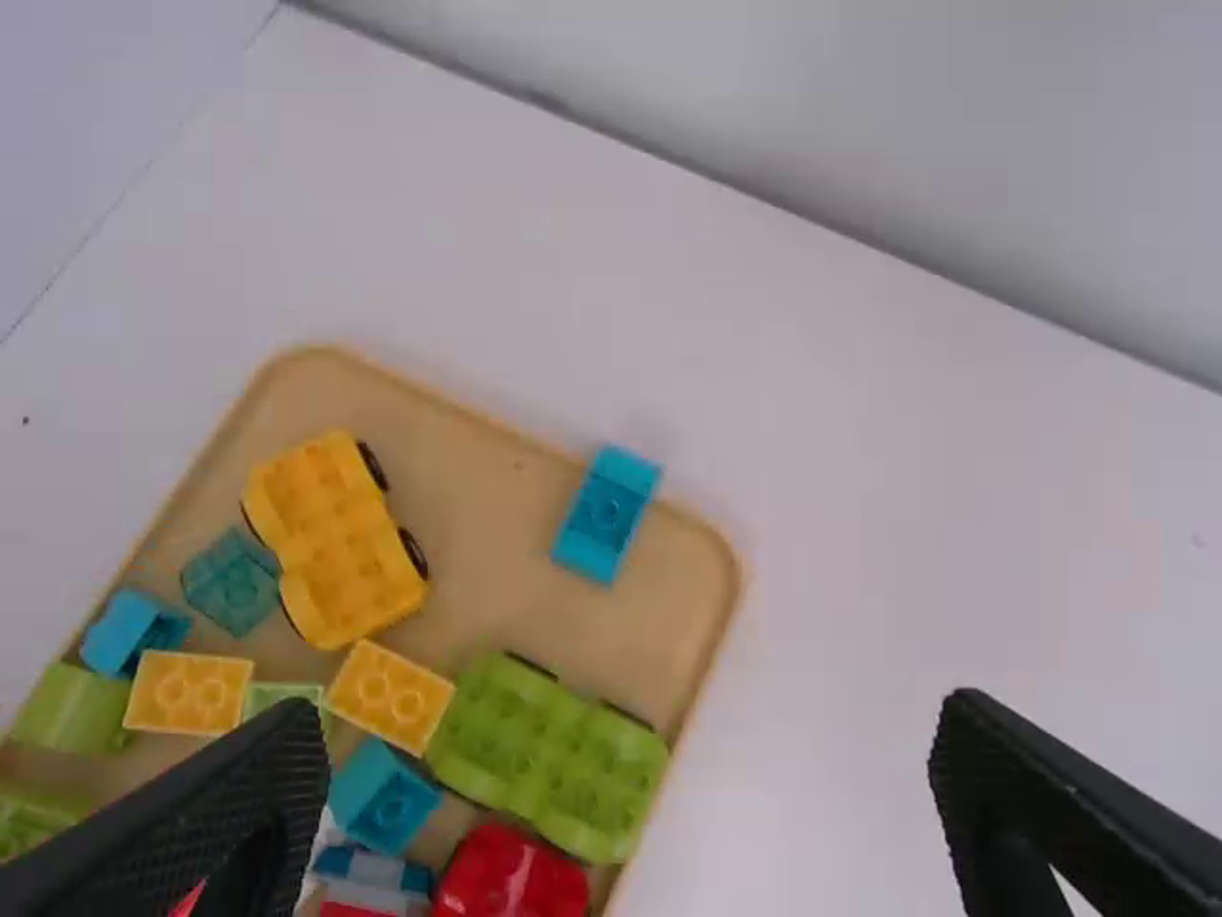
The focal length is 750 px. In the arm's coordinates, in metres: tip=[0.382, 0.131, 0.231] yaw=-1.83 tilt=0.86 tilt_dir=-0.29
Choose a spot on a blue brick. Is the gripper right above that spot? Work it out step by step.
Blue brick: at (379, 801)
Going straight down, the gripper lands at: (611, 771)
Offset right in the picture ≈ -0.096 m
Offset up in the picture ≈ -0.012 m
Picture right, in the arm's axes = (cos(yaw), sin(yaw)) = (cos(-1.83), sin(-1.83)) = (-0.256, -0.967)
Picture up, in the arm's axes = (-sin(yaw), cos(yaw)) = (0.967, -0.256)
Move = offset right × picture right + offset up × picture up = -0.096 × (-0.256, -0.967) + (-0.012) × (0.967, -0.256) = (0.013, 0.096) m
New position = tip + move = (0.382, 0.131) + (0.013, 0.096) = (0.395, 0.227) m
Length of the move = √(0.013² + 0.096²) = 0.097 m
Lined up (within 0.02 m)? 0.097 ≥ 0.02, so no
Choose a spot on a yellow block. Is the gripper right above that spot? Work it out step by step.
Yellow block: at (379, 692)
Going straight down, the gripper lands at: (611, 771)
Offset right in the picture ≈ -0.099 m
Offset up in the picture ≈ 0.032 m
Picture right, in the arm's axes = (cos(yaw), sin(yaw)) = (cos(-1.83), sin(-1.83)) = (-0.256, -0.967)
Picture up, in the arm's axes = (-sin(yaw), cos(yaw)) = (0.967, -0.256)
Move = offset right × picture right + offset up × picture up = -0.099 × (-0.256, -0.967) + 0.032 × (0.967, -0.256) = (0.056, 0.088) m
New position = tip + move = (0.382, 0.131) + (0.056, 0.088) = (0.438, 0.219) m
Length of the move = √(0.056² + 0.088²) = 0.104 m
Lined up (within 0.02 m)? 0.104 ≥ 0.02, so no
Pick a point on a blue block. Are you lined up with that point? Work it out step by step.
Blue block: at (592, 545)
Going straight down, the gripper lands at: (611, 771)
Offset right in the picture ≈ -0.009 m
Offset up in the picture ≈ 0.096 m
Picture right, in the arm's axes = (cos(yaw), sin(yaw)) = (cos(-1.83), sin(-1.83)) = (-0.256, -0.967)
Picture up, in the arm's axes = (-sin(yaw), cos(yaw)) = (0.967, -0.256)
Move = offset right × picture right + offset up × picture up = -0.009 × (-0.256, -0.967) + 0.096 × (0.967, -0.256) = (0.095, -0.016) m
New position = tip + move = (0.382, 0.131) + (0.095, -0.016) = (0.477, 0.115) m
Length of the move = √(0.095² + (-0.016)²) = 0.096 m
Lined up (within 0.02 m)? 0.096 ≥ 0.02, so no
